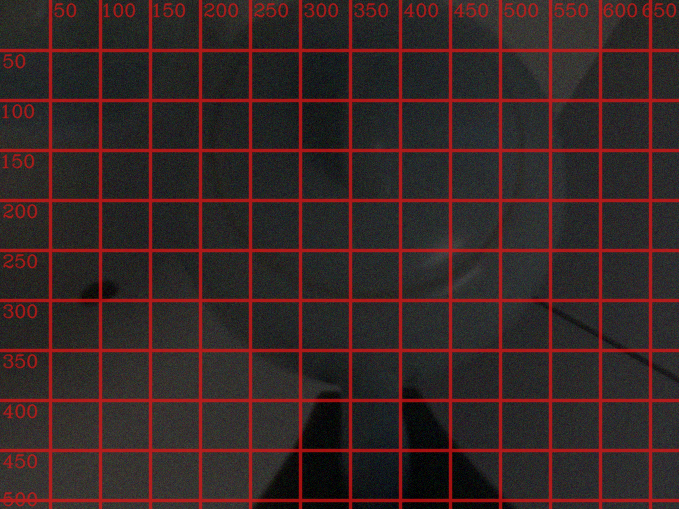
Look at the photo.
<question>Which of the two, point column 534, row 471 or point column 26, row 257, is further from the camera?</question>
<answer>point column 534, row 471</answer>
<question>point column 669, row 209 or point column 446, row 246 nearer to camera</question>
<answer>point column 446, row 246</answer>
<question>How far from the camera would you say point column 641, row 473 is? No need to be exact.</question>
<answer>10 cm</answer>
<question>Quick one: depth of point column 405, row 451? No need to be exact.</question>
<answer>9 cm</answer>
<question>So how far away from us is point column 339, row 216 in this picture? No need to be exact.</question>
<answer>10 cm</answer>
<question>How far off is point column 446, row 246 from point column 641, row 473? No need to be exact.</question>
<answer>5 cm</answer>
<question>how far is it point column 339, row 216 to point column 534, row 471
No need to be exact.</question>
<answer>44 cm</answer>
